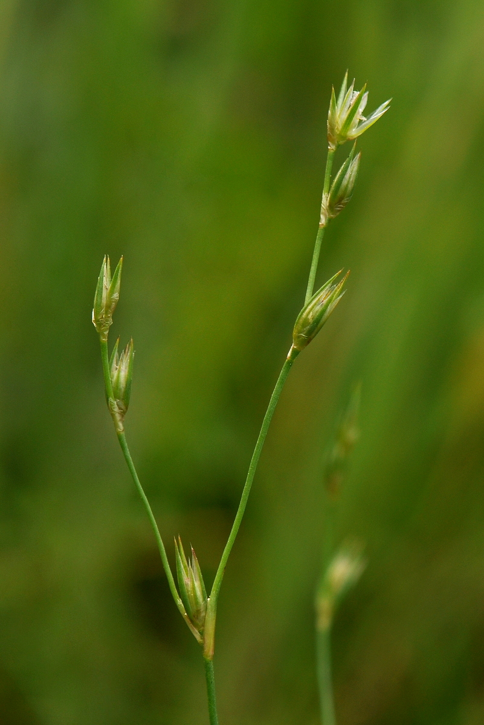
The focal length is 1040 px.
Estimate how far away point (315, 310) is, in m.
0.067
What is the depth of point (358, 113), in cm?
7.0
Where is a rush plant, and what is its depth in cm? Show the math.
Position in the image: (301, 334)
Edges: (210, 721), (345, 77)
Span in pixels = sqrt((345 - 210)**2 + (721 - 77)**2) = 658 px
Real span ~ 4.3 cm
Depth = focal length * real span / span in pixels = 1040 * 4.3 / 658 = 6.8 cm
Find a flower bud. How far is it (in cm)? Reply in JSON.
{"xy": [191, 586], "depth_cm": 6.6}
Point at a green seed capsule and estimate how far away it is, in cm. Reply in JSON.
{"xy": [316, 312], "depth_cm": 6.7}
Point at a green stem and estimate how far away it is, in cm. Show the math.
Position in the image: (243, 502)
Edges: (206, 657), (291, 348)
Span in pixels = sqrt((291 - 206)**2 + (657 - 348)**2) = 320 px
Real span ~ 1.9 cm
Depth = focal length * real span / span in pixels = 1040 * 1.9 / 320 = 6.2 cm
